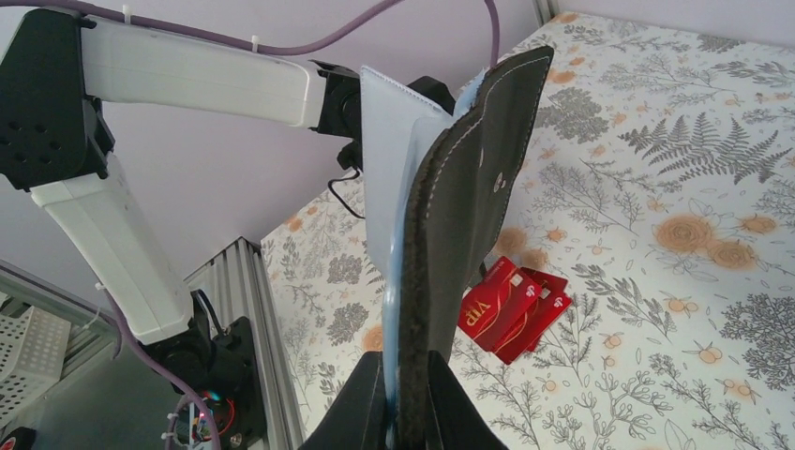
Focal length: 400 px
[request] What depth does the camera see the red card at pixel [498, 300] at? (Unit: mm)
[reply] Around 407 millimeters
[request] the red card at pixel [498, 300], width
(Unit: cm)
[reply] Around 5.4 centimeters
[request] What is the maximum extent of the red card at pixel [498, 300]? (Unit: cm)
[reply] Around 8.4 centimeters
